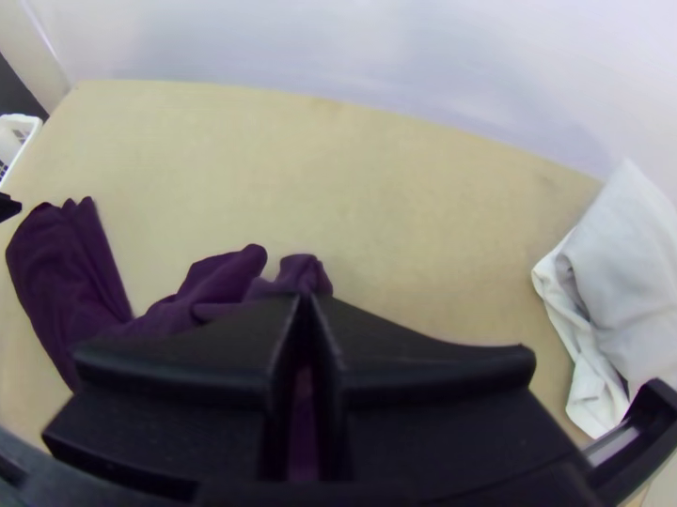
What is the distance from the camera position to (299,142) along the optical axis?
37.2 centimetres

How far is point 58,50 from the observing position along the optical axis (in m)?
0.537

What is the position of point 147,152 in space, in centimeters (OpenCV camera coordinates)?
(-26.4, -13.5, 37.4)

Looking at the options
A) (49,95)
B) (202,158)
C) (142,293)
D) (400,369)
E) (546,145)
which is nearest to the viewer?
(400,369)

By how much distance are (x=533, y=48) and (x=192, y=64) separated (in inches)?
24.94

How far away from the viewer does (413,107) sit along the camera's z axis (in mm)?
504

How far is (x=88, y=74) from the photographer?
24.55 inches

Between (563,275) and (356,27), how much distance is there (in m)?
0.427

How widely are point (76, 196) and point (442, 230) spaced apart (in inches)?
19.39

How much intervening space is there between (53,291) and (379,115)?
472 mm

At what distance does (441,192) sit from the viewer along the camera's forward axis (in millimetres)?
344

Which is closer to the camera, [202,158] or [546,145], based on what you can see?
[202,158]

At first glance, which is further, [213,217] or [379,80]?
[379,80]

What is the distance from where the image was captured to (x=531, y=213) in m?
0.332

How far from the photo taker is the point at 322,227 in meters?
0.331

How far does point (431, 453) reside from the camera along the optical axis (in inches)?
1.33

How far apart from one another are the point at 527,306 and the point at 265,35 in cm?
54.9

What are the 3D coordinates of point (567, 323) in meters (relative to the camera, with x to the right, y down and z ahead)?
(0.239, 0.080, 0.270)

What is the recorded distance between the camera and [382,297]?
11.97 inches

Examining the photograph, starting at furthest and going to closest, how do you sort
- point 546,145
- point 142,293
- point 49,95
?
point 49,95, point 546,145, point 142,293

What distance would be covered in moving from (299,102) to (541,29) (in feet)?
1.190

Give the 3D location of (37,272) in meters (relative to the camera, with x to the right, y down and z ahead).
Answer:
(-0.382, 0.041, 0.279)

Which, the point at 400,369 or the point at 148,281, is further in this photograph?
the point at 148,281
